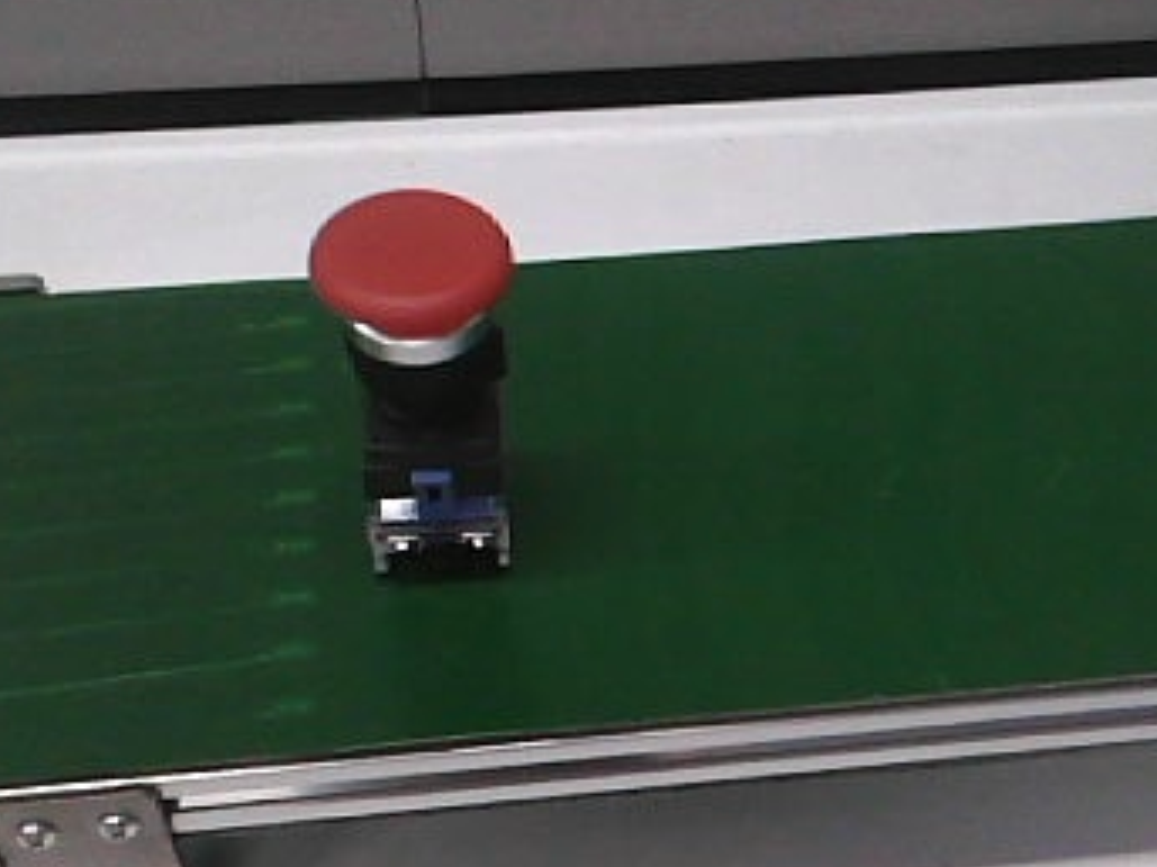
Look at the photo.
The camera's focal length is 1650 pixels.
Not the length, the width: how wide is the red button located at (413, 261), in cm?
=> 3.7
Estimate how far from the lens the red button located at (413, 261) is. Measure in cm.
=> 30.8
